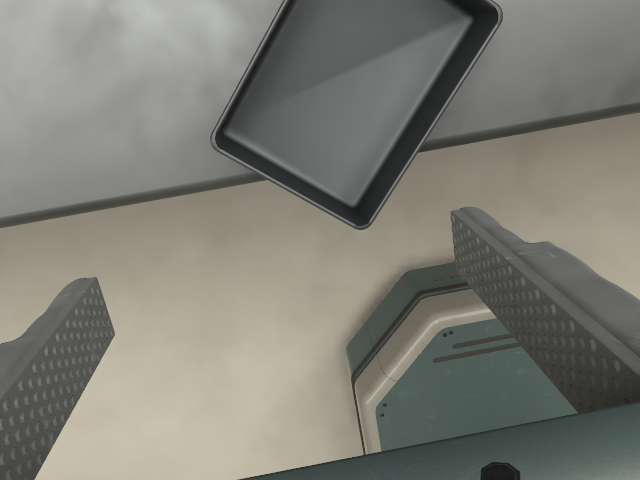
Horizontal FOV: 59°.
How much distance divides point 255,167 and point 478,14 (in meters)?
0.164

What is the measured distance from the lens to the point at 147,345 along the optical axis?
50.79 inches

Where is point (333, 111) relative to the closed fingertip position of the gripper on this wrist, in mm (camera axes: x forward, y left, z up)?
(156, -23, 95)

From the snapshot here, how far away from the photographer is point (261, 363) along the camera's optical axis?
4.364ft

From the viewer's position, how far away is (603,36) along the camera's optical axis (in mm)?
366

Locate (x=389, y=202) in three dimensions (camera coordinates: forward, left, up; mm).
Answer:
(1229, -152, 82)

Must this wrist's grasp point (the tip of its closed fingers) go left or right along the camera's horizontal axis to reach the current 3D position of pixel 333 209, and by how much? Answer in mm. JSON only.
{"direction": "right", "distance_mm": 23}

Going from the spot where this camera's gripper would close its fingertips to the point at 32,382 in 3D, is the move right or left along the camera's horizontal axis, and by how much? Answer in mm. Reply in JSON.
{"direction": "left", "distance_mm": 59}

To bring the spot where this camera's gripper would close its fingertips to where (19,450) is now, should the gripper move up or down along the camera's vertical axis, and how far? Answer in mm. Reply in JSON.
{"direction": "down", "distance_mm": 37}

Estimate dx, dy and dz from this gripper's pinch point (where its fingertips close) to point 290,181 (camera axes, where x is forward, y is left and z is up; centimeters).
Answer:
(14.4, 0.4, 4.9)

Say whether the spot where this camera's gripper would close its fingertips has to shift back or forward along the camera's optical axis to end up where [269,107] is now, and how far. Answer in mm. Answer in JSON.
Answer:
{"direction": "forward", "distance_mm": 151}

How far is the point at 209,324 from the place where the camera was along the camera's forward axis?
1.286 meters

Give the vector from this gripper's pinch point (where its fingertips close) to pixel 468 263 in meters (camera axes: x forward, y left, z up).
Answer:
(-0.014, -0.065, 0.004)

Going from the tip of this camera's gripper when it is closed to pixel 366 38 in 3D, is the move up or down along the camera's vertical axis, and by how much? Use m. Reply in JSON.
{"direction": "up", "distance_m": 0.137}

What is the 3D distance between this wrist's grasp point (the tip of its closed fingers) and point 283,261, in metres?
1.047

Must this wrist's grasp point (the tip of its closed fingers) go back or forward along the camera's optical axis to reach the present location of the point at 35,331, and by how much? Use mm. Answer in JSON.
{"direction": "back", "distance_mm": 46}

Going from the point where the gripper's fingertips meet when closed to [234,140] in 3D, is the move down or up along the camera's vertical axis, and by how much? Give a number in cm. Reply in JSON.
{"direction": "up", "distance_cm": 7.6}

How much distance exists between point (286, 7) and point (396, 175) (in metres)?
0.118

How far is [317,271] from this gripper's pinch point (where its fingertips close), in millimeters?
1061

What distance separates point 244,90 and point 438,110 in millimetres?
120
